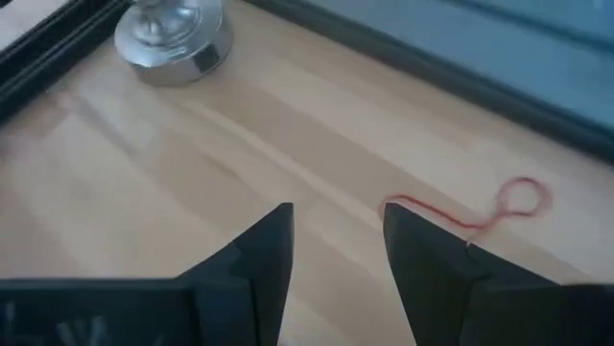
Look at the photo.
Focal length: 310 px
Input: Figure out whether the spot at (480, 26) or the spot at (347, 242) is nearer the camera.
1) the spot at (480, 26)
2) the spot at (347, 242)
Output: 2
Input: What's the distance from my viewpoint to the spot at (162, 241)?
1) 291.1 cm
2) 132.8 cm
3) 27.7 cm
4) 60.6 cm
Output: 3
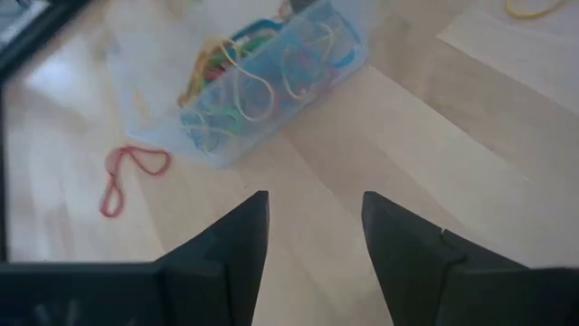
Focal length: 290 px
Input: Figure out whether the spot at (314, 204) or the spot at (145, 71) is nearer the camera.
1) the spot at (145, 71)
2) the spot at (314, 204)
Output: 2
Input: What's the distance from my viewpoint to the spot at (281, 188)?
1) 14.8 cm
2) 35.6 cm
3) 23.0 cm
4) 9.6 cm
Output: 3
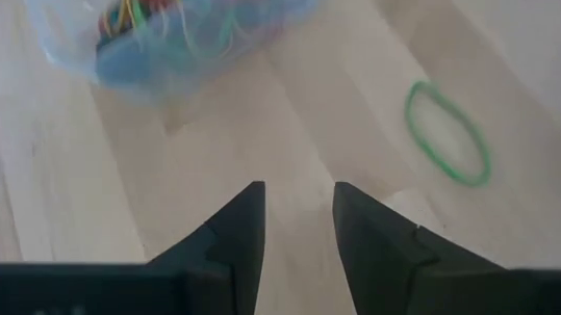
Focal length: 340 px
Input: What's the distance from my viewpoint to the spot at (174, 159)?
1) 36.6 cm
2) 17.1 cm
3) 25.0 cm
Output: 3
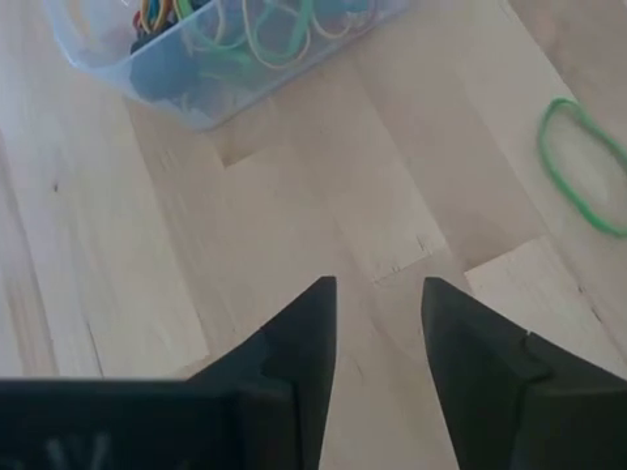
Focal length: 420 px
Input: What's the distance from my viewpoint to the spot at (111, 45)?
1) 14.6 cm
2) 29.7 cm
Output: 2
